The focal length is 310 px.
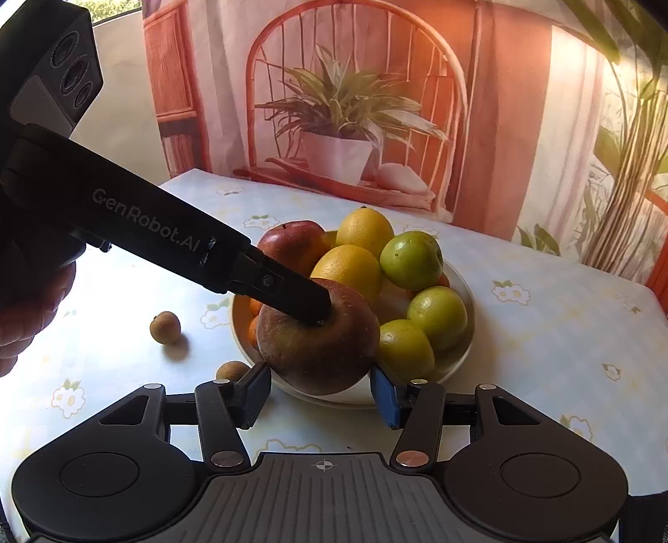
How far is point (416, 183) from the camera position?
0.49 metres

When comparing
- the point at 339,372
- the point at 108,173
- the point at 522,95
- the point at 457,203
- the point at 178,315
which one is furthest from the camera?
the point at 457,203

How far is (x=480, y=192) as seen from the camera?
0.45 m

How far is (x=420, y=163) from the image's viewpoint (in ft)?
1.53

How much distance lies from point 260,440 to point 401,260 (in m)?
0.16

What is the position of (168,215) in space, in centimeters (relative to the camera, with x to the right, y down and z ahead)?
(-4.2, -1.5, 7.2)

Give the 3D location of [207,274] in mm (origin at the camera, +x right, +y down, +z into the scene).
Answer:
(-35, 1, 83)

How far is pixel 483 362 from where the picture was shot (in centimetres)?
22.3

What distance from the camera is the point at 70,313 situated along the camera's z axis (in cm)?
26.1

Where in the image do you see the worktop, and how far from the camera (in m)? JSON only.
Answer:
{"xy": [546, 336], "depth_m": 0.241}

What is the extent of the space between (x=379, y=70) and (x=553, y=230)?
0.37 meters

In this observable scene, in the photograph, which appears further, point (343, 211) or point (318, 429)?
point (343, 211)

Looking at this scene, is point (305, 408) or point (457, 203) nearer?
point (305, 408)

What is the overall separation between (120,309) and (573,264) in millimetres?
548

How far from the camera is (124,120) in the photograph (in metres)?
0.75

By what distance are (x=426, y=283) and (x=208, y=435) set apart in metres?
0.19

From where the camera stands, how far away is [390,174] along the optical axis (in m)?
0.50

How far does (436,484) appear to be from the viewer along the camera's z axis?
1.81 inches
